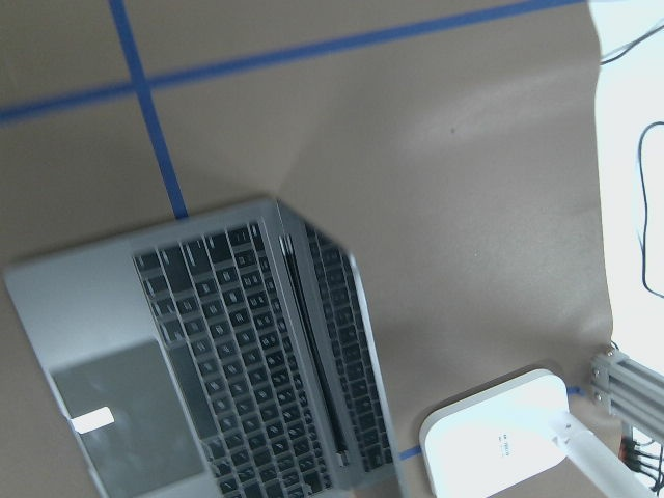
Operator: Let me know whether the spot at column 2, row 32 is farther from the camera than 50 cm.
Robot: no
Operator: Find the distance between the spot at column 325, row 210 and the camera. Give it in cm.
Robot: 40.8 cm
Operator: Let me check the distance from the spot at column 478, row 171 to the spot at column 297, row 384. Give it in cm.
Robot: 25.0 cm
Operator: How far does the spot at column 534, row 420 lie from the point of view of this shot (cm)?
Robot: 50.0 cm
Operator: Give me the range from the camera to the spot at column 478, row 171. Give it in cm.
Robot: 43.6 cm
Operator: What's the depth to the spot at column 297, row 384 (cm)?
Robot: 42.3 cm
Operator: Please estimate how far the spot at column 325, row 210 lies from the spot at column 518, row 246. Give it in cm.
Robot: 19.6 cm
